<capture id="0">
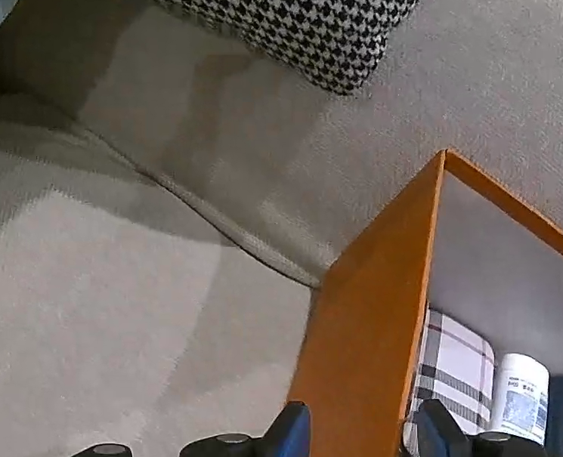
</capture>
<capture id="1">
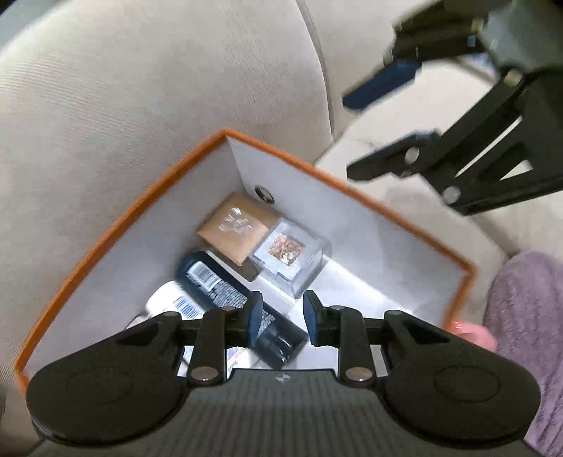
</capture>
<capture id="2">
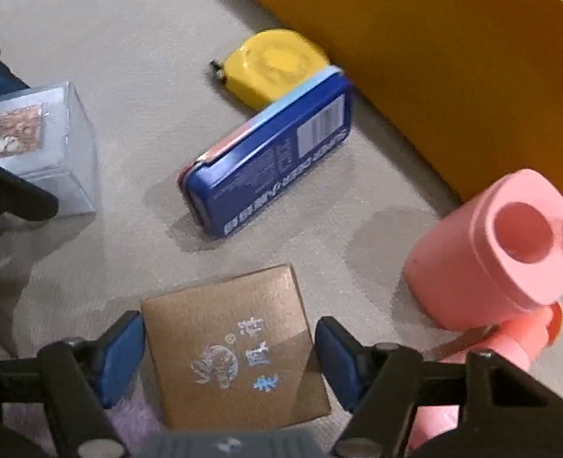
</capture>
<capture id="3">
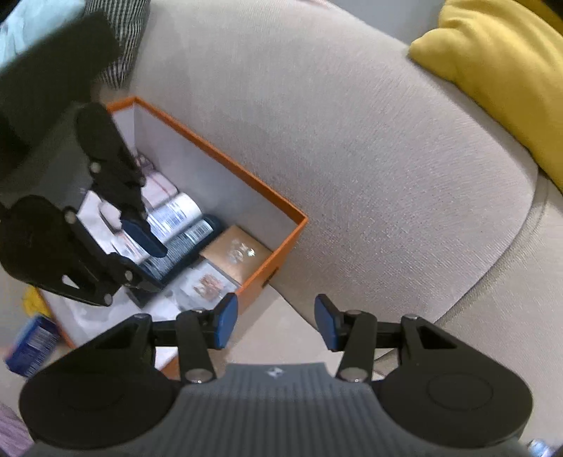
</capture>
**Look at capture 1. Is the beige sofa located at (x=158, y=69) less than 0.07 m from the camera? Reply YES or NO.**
NO

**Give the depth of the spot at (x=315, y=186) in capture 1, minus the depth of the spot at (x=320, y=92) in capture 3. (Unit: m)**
-0.042 m

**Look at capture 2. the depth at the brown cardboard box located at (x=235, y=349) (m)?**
0.126 m

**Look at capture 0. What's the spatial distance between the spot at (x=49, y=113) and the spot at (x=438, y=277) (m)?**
0.259 m

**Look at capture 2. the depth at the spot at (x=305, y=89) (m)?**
0.160 m

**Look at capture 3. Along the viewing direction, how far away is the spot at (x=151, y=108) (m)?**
0.277 m

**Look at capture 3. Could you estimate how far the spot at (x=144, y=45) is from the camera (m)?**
0.273 m

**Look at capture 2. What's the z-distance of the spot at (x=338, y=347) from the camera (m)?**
0.109 m

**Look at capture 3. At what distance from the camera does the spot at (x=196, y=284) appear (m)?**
0.248 m

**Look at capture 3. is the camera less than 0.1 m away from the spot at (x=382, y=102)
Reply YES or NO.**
NO

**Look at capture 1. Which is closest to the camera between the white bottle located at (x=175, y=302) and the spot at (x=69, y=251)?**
the spot at (x=69, y=251)

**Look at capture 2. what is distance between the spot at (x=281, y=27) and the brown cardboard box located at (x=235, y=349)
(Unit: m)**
0.178 m

